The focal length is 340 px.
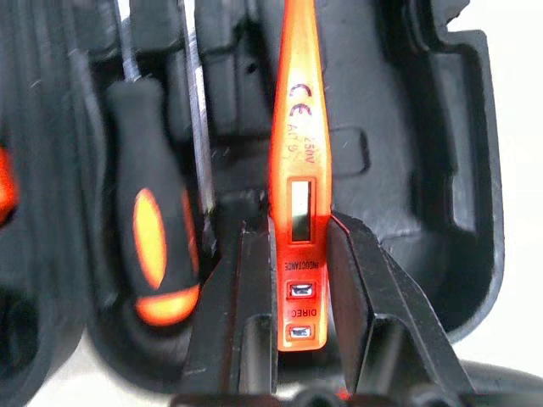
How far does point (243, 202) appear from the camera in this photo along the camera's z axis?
11.5 centimetres

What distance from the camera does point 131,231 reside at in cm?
10.6

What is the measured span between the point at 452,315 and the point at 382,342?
66 mm

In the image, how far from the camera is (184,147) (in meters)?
0.113

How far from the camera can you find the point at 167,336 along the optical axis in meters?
0.109

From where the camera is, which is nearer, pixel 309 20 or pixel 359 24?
pixel 309 20

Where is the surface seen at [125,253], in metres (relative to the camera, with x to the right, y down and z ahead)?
(-0.046, 0.015, 0.107)

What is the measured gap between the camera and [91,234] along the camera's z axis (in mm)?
103

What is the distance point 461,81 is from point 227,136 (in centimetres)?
8.2

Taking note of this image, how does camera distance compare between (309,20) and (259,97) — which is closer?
(309,20)

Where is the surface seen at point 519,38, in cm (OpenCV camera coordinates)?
(10.1, -6.7, 13.5)

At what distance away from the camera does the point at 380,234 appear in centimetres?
12.5

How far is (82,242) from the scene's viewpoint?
0.102 metres

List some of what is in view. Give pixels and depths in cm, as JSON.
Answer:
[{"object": "slim all-orange screwdriver", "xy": [299, 170], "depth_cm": 9.0}, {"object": "black-and-orange-handled screwdriver", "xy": [158, 247], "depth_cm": 10.5}]

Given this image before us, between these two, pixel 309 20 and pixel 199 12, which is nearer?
pixel 309 20

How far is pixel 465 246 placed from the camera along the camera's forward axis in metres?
0.116

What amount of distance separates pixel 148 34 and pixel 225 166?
1.98 inches

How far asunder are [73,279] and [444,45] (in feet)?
0.462
